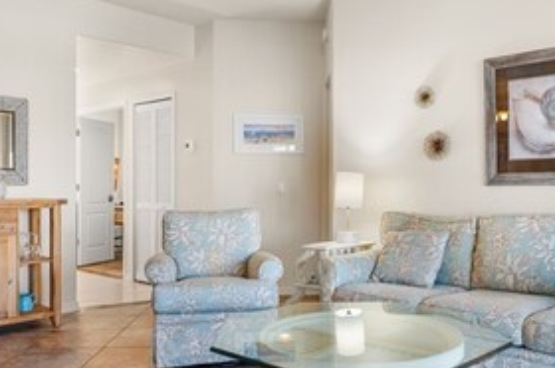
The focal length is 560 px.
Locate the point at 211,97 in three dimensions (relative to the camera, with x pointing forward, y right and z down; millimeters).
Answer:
(5820, -655, -881)

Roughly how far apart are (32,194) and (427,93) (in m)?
3.44

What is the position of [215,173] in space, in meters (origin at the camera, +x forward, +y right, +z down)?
(5.72, -0.61, -0.11)

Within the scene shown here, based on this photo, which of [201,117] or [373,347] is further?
[201,117]

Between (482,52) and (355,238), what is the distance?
5.51ft

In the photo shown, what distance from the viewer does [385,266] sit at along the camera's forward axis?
3625mm

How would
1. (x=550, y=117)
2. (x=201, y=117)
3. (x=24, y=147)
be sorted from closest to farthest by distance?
(x=550, y=117)
(x=24, y=147)
(x=201, y=117)

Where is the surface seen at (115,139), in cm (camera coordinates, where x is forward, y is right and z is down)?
(909, -251, -70)

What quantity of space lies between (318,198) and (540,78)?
2.72 metres

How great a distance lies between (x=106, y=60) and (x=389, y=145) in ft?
12.9

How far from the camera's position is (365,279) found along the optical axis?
3659mm

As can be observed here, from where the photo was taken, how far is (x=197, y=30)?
610cm

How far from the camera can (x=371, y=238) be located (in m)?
4.54

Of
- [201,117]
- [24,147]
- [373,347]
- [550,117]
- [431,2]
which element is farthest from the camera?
[201,117]

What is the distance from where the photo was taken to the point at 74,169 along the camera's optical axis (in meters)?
5.24

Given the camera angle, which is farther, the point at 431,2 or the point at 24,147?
the point at 24,147

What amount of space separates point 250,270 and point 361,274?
0.75 meters

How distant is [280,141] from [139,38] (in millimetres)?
1723

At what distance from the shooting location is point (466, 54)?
13.1 ft

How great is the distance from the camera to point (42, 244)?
488 cm

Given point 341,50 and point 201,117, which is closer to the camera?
point 341,50

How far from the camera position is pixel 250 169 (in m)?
5.74

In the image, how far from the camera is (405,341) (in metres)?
2.17
